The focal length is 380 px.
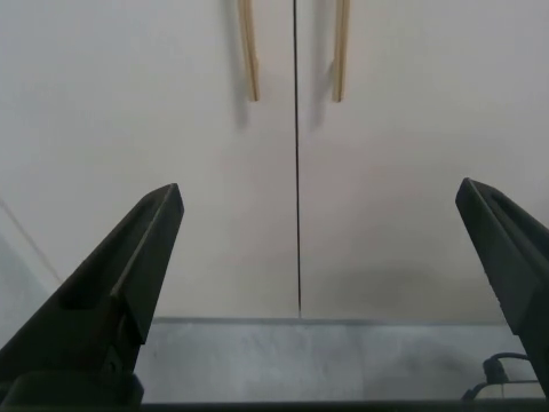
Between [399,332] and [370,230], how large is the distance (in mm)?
398

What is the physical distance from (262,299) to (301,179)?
28.6 cm

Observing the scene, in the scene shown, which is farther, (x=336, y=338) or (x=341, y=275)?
(x=336, y=338)

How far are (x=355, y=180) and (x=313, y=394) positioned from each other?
485 millimetres

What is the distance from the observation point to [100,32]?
1.120 ft

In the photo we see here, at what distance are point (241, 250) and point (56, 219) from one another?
258 millimetres

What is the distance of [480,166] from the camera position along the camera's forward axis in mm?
424

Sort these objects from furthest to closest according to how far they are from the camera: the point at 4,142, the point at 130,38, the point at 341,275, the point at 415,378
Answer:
the point at 415,378
the point at 341,275
the point at 4,142
the point at 130,38

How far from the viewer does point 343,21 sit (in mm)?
299

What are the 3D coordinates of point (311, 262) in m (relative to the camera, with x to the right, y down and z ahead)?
(0.057, 0.088, 0.570)

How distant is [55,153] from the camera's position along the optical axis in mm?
444

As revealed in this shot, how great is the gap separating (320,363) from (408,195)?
1.507 feet

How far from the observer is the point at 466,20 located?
31.4cm

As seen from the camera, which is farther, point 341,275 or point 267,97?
point 341,275

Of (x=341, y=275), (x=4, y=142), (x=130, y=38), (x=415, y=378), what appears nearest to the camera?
(x=130, y=38)

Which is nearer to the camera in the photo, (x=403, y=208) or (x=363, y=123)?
(x=363, y=123)

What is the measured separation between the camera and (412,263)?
56.2 centimetres

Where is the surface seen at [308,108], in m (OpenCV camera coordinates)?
(0.035, -0.100, 0.384)

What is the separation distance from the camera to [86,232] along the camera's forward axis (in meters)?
0.542

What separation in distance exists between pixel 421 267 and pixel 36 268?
61.6 centimetres

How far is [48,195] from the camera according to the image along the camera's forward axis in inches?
19.43

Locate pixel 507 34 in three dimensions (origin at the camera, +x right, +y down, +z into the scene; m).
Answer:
(0.207, -0.152, 0.320)

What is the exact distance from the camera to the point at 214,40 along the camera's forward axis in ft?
1.117
